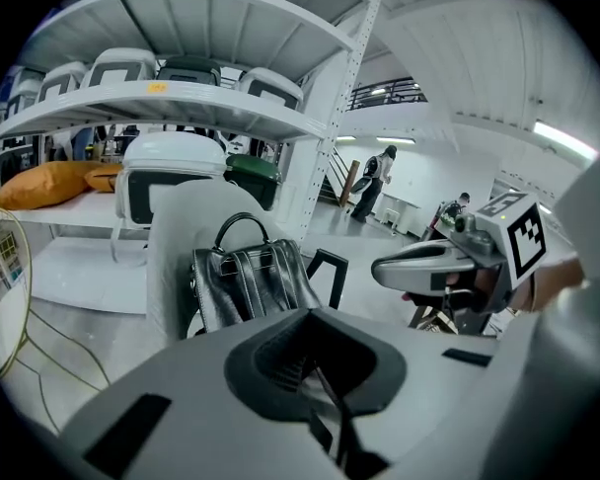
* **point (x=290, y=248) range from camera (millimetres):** 344
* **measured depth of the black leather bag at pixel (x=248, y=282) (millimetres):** 247
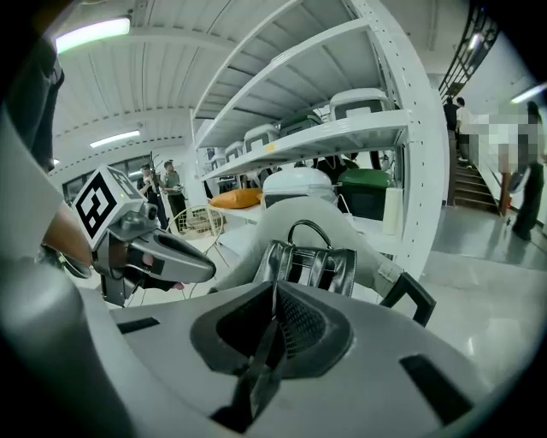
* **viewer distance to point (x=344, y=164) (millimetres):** 901
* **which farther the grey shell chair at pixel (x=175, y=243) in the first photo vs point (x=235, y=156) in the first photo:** point (x=235, y=156) in the first photo
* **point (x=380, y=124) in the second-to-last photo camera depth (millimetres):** 3603
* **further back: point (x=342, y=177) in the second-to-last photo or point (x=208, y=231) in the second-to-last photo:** point (x=342, y=177) in the second-to-last photo
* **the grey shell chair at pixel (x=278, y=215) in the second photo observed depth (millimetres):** 436
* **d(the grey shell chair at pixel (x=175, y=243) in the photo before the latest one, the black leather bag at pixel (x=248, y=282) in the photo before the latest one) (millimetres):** 155
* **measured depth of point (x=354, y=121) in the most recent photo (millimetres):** 327
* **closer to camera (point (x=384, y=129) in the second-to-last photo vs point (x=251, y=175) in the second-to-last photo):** point (x=251, y=175) in the second-to-last photo
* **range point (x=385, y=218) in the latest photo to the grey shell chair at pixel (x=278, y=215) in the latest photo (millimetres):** 420
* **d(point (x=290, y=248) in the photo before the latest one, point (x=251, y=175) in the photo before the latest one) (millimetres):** 462
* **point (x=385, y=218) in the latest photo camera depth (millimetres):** 415
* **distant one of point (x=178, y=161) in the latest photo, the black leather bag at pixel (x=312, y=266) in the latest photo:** point (x=178, y=161) in the latest photo
